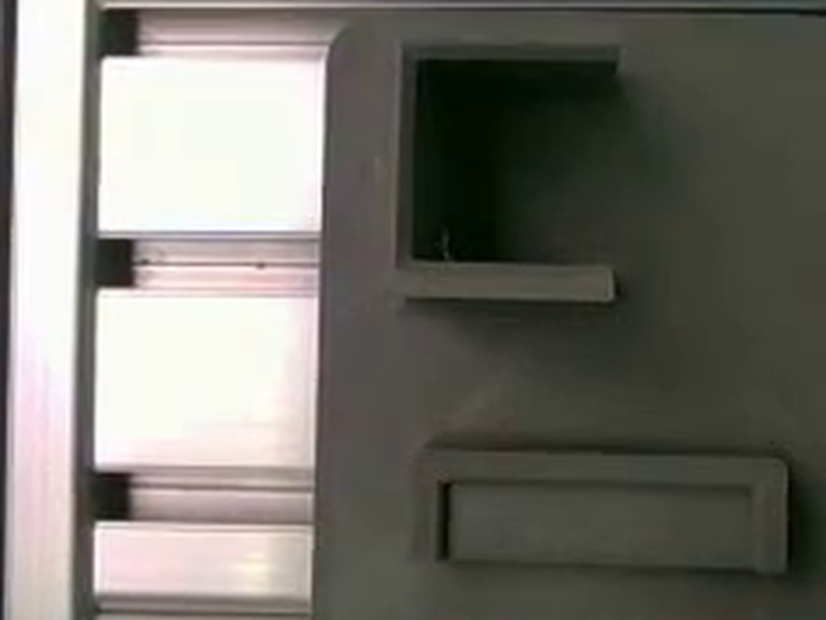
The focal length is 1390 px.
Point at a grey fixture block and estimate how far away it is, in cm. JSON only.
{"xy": [498, 509], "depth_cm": 21.8}
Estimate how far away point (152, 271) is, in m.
0.242
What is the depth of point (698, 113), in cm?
22.8
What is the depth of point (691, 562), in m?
0.216
